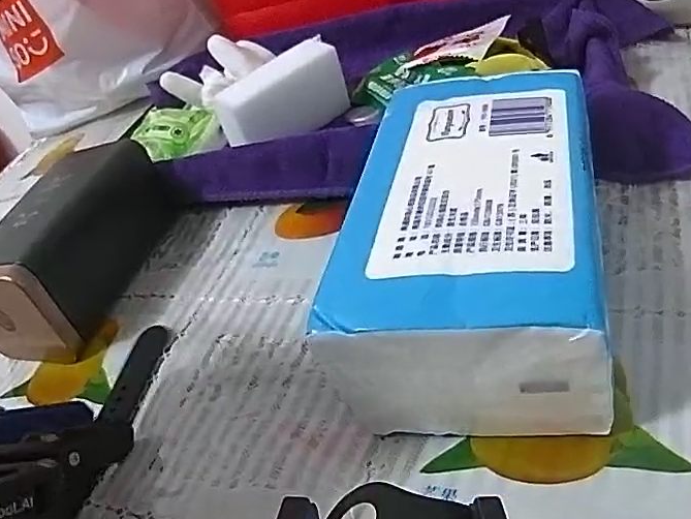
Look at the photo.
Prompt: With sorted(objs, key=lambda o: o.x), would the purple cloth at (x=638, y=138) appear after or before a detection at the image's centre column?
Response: After.

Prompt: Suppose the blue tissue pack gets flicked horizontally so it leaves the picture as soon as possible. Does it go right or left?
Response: Right.

